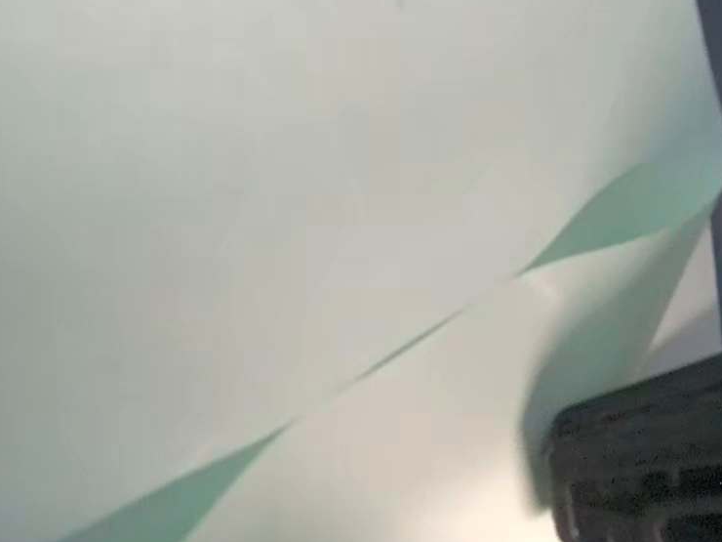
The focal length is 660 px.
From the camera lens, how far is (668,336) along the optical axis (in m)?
0.094

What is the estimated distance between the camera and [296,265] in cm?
6.7

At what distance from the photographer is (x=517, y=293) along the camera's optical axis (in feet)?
0.259

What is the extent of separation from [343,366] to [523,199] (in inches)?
1.08

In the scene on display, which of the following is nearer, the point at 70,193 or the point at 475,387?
the point at 70,193

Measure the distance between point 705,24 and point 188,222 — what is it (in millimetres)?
71

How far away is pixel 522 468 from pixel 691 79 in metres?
0.056

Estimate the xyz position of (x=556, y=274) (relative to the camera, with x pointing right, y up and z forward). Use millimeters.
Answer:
(25, -1, 81)

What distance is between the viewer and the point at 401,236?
7.1 centimetres

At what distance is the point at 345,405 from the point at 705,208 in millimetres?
60

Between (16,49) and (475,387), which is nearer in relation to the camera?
(16,49)

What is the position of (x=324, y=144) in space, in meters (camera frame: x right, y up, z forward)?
(-0.003, 0.011, 0.065)

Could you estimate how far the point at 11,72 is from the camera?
55 millimetres

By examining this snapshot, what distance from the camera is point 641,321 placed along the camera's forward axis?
0.090 metres

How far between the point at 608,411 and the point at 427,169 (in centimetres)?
3.8

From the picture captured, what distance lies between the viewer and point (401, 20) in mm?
65

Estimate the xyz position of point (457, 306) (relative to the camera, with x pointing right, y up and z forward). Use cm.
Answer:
(1.2, -0.4, 7.6)

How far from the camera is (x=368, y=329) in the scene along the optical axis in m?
0.072

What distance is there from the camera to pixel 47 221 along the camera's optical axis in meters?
0.058
